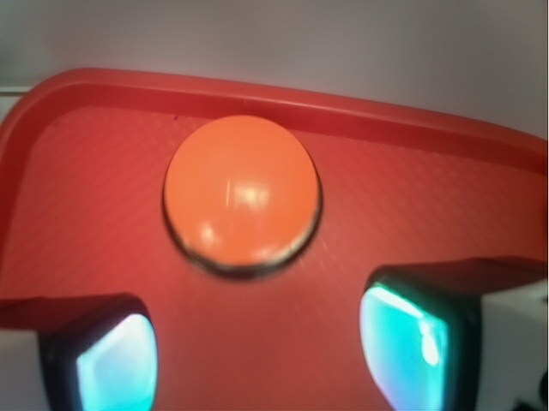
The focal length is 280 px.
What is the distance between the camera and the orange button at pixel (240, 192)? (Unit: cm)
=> 12.7
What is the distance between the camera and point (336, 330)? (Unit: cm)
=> 14.9
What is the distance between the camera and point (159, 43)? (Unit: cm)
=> 15.6
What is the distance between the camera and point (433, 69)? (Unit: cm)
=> 14.6
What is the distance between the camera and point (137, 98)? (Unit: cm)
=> 16.8
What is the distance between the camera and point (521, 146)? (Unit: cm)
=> 16.1
